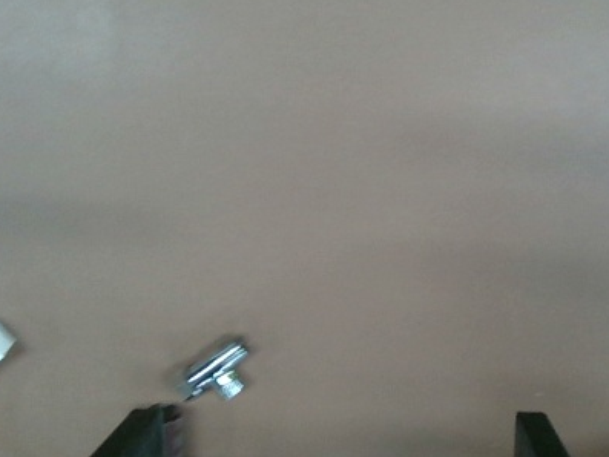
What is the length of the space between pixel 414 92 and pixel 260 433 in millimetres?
299

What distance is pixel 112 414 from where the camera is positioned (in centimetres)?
49.3

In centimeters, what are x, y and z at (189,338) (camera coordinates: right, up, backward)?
(-8.8, -8.5, -47.6)

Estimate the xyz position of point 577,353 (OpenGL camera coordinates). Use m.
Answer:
(0.229, -0.105, -0.476)

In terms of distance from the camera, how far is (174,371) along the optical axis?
48.3 centimetres

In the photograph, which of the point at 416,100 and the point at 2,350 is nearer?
the point at 416,100

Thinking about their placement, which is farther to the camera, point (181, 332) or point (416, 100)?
point (181, 332)

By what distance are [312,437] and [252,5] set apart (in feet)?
1.116

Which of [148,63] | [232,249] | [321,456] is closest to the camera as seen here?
[148,63]

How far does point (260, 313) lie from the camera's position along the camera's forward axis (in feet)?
1.543

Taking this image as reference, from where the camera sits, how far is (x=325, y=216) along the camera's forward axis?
0.451 m

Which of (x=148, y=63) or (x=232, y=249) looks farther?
(x=232, y=249)

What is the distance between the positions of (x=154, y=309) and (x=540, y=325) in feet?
1.009

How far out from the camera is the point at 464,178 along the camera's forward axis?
1.452ft

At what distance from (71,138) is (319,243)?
19.2 centimetres

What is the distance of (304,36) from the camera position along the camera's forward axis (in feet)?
1.380

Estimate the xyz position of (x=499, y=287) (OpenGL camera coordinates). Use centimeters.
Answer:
(15.6, -4.7, -46.3)

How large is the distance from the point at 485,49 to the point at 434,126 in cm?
6.6

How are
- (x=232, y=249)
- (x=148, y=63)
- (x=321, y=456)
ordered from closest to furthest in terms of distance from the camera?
(x=148, y=63), (x=232, y=249), (x=321, y=456)

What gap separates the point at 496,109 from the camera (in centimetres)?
43.0

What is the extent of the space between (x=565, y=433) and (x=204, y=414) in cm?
30.6

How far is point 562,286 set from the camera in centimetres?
46.2

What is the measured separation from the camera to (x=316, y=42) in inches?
16.59
